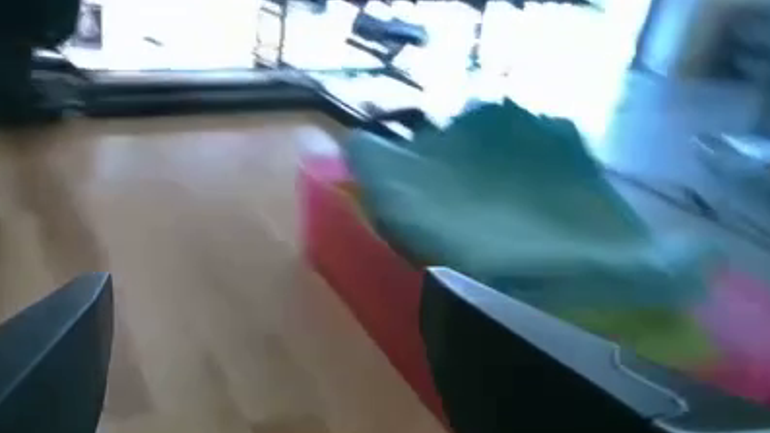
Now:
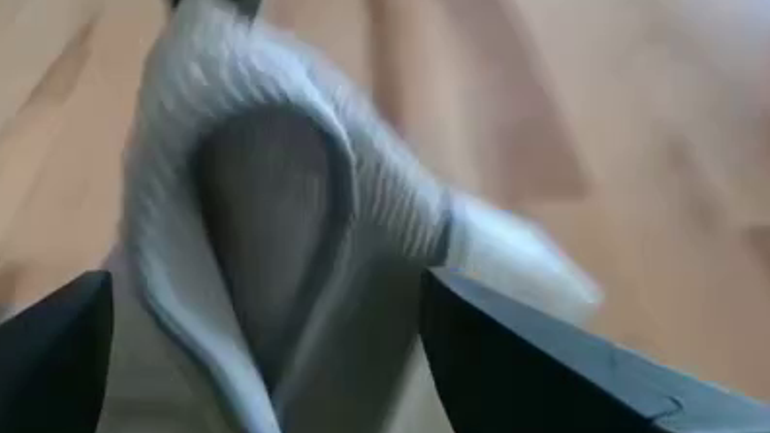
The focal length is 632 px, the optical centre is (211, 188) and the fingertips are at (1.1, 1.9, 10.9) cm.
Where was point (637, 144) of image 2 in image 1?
[184, 361]
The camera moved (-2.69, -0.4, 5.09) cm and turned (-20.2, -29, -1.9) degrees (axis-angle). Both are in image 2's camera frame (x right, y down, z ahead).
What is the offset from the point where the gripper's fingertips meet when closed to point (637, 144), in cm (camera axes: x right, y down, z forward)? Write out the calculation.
Match in image 1: (184, 361)
Lens distortion: small
With the camera's turn undone = (184, 361) rotated by (20.2, 29, 1.9) degrees = (523, 140)
Shift in x = 523 − 637 = -114 px
Pixels from centre = 523 − 211 = 312 px
Depth = (focal length × move right − pixels from centre × move ahead) / shift = (632 × (-2.69) − 312 × 5.09) / (-114) = (-1700.08 − 1588.08) / (-114) = -3288.16 / (-114) = 28.8 cm
Right of the camera ≈ 19.6 cm
Down from the camera ≈ -2.0 cm
Offset = (right, down, depth) − fingertips = (19.6, -2.0, 28.8) − (1.1, 1.9, 10.9) = (18.5, -3.9, 17.9) cm
Would the fingertips close on that exact spot? no
